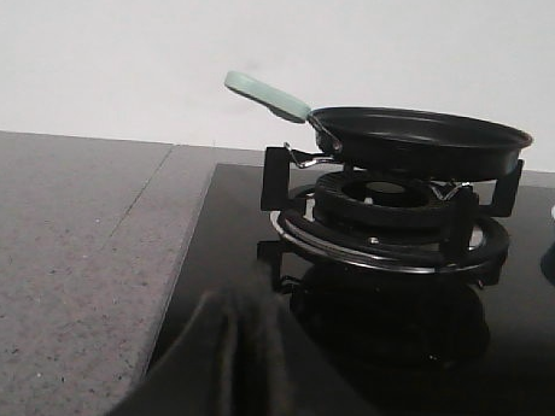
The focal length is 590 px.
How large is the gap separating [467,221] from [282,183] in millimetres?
136

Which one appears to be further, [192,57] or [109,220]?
[192,57]

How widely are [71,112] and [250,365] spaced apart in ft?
2.252

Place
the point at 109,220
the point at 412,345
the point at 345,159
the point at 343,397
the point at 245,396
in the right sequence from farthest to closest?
the point at 109,220 → the point at 345,159 → the point at 412,345 → the point at 245,396 → the point at 343,397

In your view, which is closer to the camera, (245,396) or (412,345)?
(245,396)

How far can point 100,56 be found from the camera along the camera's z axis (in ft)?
2.314

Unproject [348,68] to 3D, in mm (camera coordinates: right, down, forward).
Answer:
(85, -169, 717)

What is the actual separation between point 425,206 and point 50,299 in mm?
259

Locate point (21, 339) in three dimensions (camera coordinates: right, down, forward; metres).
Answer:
(-0.131, 0.067, 0.298)

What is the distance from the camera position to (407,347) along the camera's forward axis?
1.042 ft

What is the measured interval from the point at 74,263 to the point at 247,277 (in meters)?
0.116

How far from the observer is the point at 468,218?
1.273ft

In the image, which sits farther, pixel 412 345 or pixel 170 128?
pixel 170 128

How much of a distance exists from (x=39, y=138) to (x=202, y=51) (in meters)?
0.229

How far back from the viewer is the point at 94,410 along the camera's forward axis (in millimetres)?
252

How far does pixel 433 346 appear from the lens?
0.321 metres

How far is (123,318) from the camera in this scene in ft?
1.070

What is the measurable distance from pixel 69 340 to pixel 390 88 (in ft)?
1.753

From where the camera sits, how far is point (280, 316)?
11.1 cm

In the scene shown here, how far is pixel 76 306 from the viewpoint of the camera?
335 mm

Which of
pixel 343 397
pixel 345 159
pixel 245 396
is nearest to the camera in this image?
pixel 343 397

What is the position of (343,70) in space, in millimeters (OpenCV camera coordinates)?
(79, -166, 718)

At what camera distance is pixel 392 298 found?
0.371m
